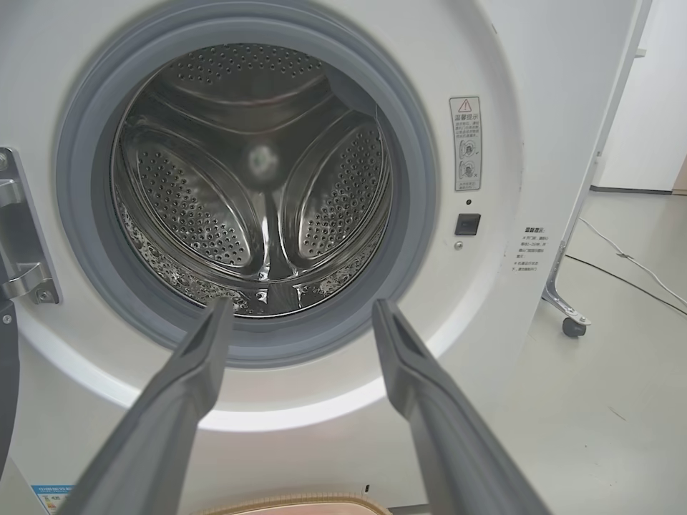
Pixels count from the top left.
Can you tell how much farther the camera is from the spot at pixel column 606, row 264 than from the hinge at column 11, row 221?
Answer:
Roughly 1271 mm.
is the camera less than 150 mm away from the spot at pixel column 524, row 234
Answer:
No.
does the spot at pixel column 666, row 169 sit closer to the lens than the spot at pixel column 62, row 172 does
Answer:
No.
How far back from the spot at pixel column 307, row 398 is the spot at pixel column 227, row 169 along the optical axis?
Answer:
Roughly 172 mm.
